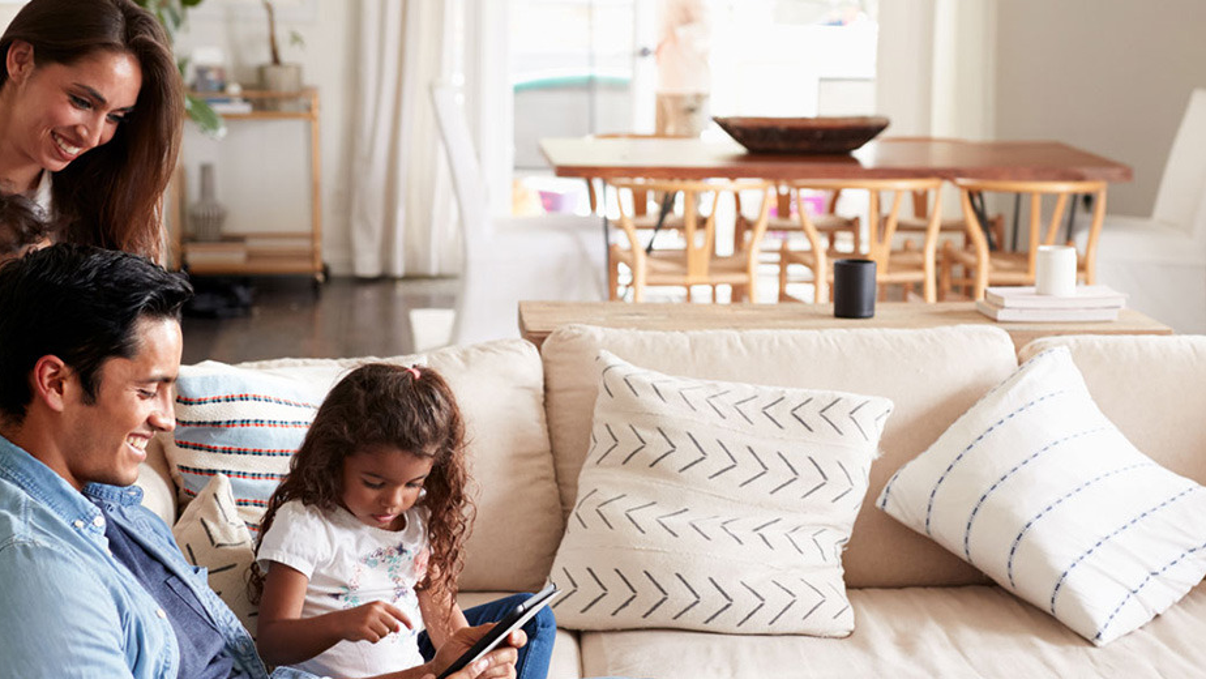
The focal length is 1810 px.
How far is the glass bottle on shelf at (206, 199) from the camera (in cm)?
744.5
